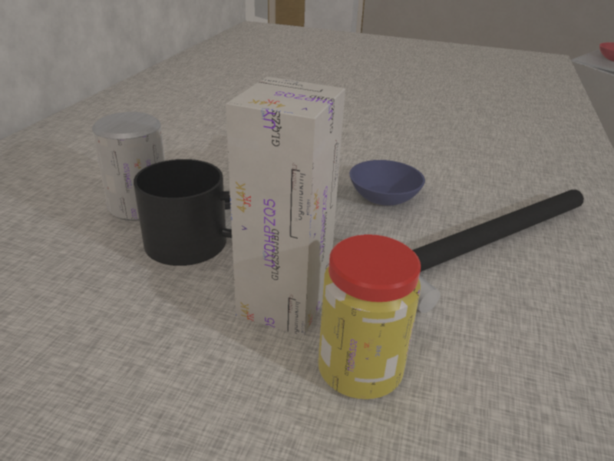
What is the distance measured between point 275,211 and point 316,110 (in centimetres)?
8.7

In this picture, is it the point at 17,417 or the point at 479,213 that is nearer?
the point at 17,417

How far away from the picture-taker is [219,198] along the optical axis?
0.540m

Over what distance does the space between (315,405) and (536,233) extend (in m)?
0.376

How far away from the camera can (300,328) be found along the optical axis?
0.464 m

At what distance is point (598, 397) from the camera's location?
423 millimetres

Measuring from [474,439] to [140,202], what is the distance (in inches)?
14.60

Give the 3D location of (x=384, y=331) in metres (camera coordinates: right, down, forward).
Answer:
(0.055, 0.071, 0.367)

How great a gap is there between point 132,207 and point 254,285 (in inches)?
8.93

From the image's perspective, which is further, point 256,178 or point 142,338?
point 142,338

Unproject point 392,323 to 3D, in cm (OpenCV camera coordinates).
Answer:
(6.0, 6.5, 36.4)

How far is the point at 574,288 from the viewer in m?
0.541

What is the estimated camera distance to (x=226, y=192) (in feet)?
1.766

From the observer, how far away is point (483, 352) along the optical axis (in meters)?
0.460

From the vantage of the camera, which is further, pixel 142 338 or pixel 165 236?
pixel 165 236

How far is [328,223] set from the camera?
460mm

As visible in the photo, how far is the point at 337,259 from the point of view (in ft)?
1.220
